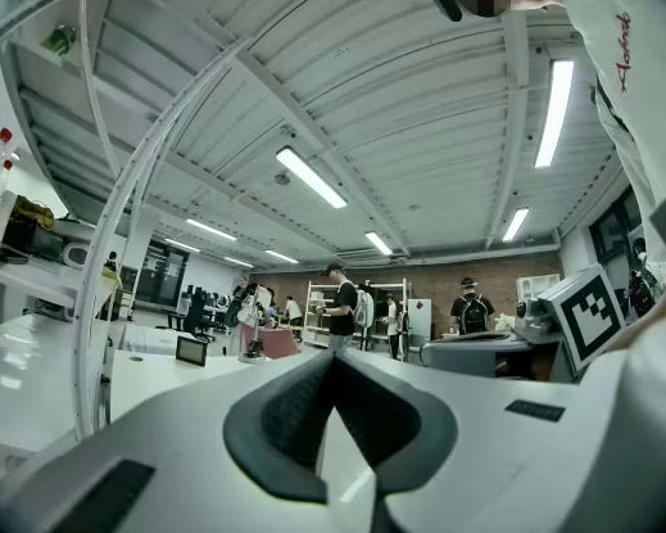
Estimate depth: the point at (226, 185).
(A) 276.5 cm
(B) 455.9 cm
A
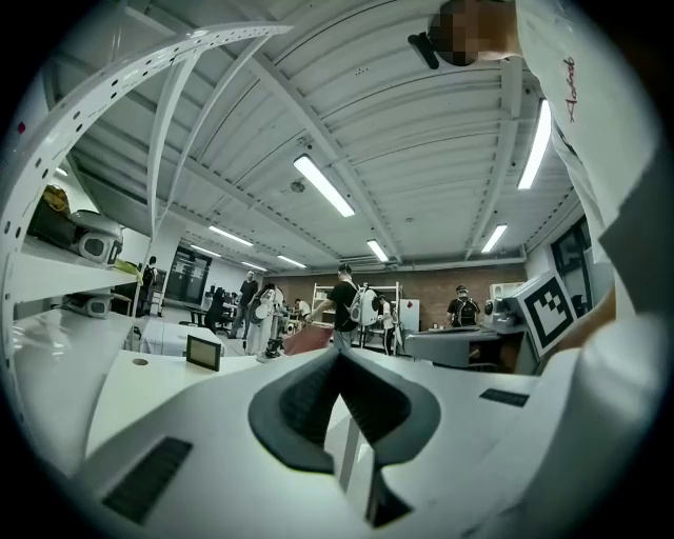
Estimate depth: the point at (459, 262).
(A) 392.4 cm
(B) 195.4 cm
A
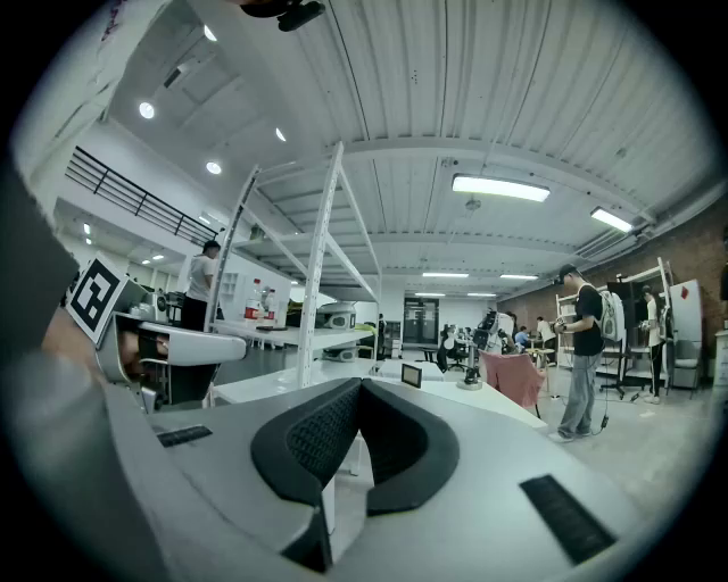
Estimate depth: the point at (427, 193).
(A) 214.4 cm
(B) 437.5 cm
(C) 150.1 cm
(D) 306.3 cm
A
